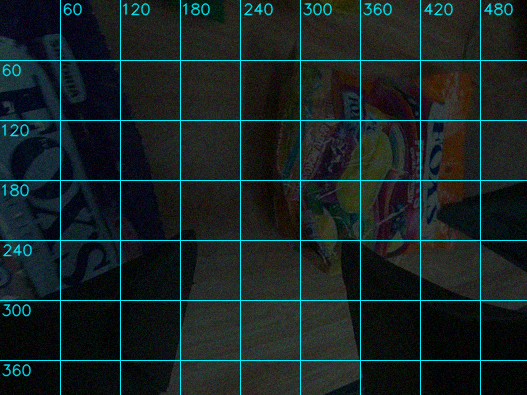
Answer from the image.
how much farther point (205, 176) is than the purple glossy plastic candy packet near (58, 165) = 2.3in
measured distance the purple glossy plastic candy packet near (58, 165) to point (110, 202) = 0.9in
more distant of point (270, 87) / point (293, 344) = point (293, 344)
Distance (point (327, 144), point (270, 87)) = 1.8in
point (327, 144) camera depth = 6.8in
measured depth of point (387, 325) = 3.5in
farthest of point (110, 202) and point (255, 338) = point (255, 338)
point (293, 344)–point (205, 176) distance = 5.5in
